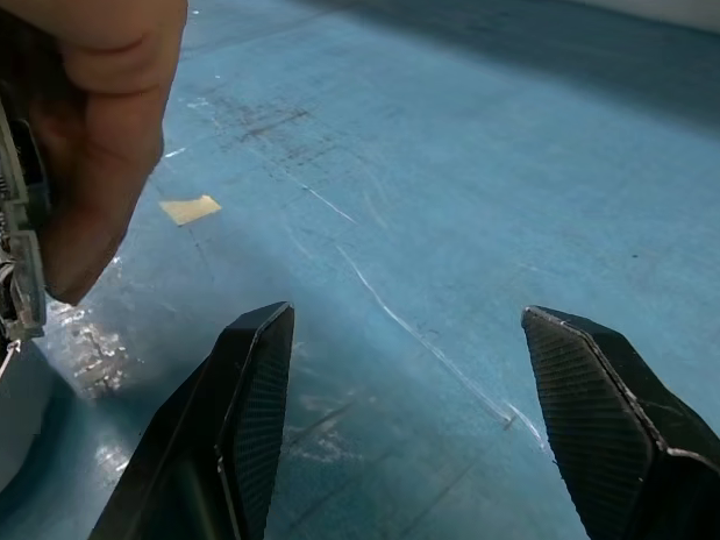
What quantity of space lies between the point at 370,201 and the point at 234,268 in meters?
0.082

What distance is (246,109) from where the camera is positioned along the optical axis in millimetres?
335

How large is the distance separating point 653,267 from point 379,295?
0.129 meters

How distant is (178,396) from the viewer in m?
0.068

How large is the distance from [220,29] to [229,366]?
47.9 cm

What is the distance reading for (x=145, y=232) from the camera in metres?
0.235

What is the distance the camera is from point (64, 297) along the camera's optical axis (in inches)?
5.51

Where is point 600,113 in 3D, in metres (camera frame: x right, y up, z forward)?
(0.167, 0.109, 0.318)

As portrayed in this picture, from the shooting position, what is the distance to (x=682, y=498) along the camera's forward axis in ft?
0.199

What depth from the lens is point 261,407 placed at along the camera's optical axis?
0.075 m

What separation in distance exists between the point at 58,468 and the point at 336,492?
0.093 m

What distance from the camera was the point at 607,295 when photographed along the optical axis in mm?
202

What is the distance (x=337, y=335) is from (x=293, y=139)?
165mm

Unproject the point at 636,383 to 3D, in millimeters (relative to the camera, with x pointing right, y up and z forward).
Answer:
(42, -17, 71)

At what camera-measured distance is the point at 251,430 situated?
0.231 feet

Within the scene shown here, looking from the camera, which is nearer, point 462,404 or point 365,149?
point 462,404

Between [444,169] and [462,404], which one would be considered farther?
[444,169]

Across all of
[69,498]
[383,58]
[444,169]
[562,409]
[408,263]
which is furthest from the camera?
[383,58]

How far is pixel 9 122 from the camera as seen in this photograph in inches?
4.21

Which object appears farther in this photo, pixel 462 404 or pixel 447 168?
pixel 447 168

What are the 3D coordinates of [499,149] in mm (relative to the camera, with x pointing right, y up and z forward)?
(87, 75, 288)

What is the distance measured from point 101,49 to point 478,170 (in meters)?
0.214

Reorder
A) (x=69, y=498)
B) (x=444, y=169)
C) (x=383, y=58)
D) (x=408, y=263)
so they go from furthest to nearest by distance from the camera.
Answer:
(x=383, y=58) → (x=444, y=169) → (x=408, y=263) → (x=69, y=498)
